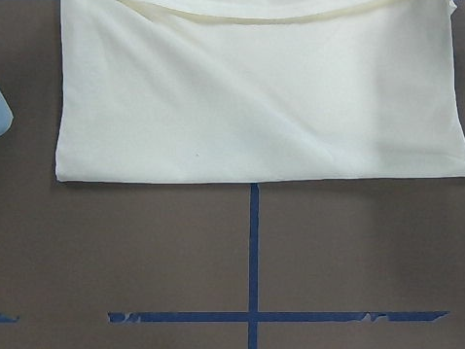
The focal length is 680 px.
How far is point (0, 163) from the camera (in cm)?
81.8
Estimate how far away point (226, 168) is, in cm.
79.7
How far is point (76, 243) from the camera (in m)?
0.79
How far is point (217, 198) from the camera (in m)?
0.80
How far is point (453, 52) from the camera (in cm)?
83.9
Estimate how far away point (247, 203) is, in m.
0.80
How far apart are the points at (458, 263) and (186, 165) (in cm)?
33.5
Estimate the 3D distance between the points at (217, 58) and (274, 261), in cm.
25.5
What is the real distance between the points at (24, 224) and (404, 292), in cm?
44.3
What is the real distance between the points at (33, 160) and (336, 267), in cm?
38.1
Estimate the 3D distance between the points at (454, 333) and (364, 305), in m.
0.10
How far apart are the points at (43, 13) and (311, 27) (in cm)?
35.1
